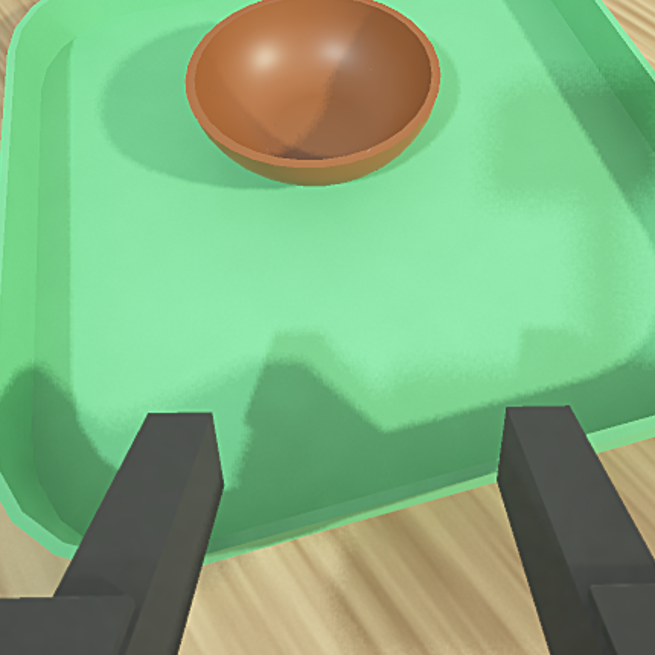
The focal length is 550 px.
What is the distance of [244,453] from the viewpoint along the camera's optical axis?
15.5 cm

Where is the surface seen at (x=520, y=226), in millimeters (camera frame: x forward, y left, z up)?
(181, -66, 34)

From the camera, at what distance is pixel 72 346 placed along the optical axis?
0.172 m

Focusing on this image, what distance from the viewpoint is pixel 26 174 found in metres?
0.191

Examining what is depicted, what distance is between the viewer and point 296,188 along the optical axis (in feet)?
0.631

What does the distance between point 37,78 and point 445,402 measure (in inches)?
7.84

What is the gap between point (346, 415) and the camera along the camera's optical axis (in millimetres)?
158

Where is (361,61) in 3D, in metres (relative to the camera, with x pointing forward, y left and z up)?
(0.203, -0.013, 0.102)

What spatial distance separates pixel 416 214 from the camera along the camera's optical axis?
0.185 meters

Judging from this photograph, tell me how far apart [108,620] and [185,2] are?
0.806 feet

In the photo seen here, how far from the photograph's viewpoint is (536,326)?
16.5 cm

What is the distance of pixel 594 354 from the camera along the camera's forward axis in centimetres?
16.0
